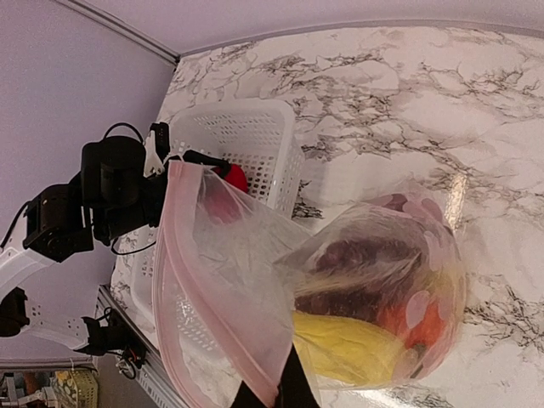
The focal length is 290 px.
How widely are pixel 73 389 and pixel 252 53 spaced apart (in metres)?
1.100

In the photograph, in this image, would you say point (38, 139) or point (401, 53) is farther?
point (38, 139)

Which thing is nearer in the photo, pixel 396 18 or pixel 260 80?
pixel 396 18

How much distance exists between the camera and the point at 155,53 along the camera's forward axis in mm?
748

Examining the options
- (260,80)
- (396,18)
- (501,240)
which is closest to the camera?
(501,240)

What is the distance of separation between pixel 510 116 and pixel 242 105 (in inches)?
13.80

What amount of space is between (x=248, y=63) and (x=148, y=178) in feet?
1.108

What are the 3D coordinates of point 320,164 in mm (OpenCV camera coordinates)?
(80, -53, 412)

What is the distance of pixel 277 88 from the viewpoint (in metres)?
0.492

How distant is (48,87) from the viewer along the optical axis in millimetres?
563

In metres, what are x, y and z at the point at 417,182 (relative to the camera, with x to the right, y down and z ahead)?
(0.187, -0.024, 0.325)

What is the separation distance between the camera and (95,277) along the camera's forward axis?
2.546ft

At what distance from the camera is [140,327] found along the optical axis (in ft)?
2.010

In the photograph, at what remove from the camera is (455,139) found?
301 mm

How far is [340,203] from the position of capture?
1.256ft

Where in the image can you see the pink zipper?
[160,286]

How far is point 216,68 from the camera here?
62.1cm

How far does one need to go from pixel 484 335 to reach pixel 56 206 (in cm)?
49.6
